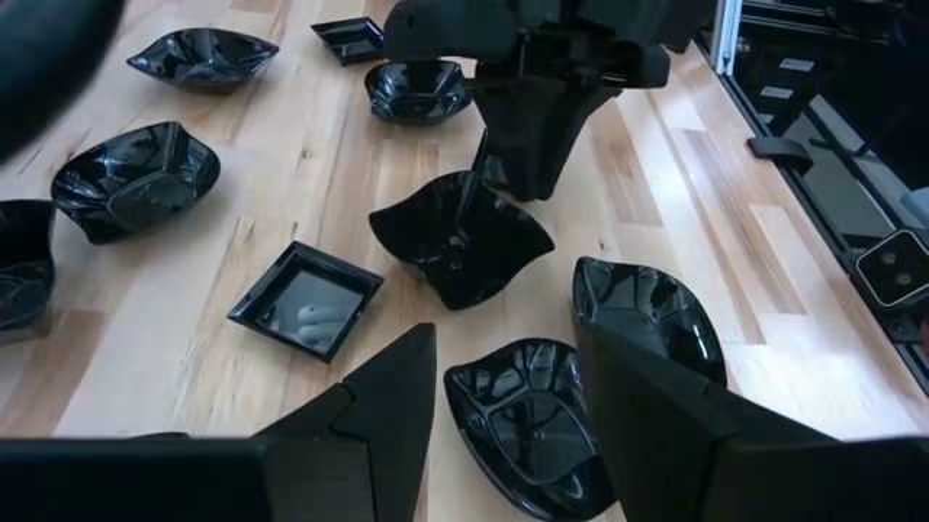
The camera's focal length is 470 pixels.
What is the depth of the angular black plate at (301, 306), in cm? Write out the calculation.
True size ≈ 6.2 cm
Edges: (260, 278), (356, 321)
Size in the image = √((356 − 260)² + (321 − 278)²) = 105 px
Distance from the camera = focal length × true size ÷ size in the image = 470 × 6.2 ÷ 105 = 27.8 cm
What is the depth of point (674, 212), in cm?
37.4
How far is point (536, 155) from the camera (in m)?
0.300
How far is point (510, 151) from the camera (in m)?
0.301
